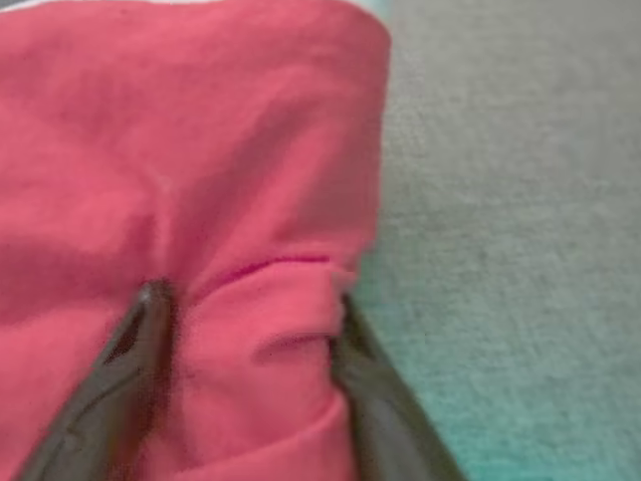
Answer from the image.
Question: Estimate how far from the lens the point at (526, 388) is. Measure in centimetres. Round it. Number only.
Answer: 10

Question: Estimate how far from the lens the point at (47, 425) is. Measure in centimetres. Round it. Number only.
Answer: 7

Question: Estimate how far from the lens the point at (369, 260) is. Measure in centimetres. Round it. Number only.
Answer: 11

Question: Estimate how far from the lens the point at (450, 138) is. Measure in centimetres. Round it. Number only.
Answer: 14

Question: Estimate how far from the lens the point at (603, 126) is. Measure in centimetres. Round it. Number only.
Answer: 14

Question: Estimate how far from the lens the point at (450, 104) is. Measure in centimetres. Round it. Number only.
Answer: 15

